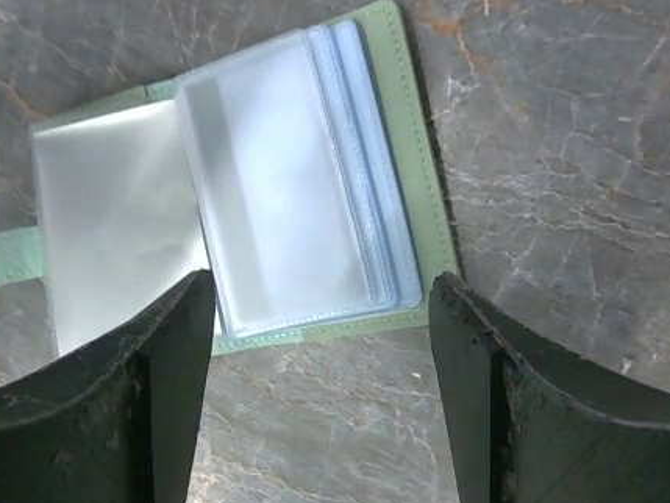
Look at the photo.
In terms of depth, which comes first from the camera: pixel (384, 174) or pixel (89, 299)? pixel (384, 174)
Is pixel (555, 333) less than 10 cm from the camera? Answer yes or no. no
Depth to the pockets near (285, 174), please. 20.4 cm
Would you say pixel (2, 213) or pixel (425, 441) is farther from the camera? pixel (2, 213)
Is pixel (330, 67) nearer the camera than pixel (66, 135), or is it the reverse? pixel (330, 67)
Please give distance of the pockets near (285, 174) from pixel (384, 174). 3.4 cm
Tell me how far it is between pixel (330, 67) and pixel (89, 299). 12.7 cm
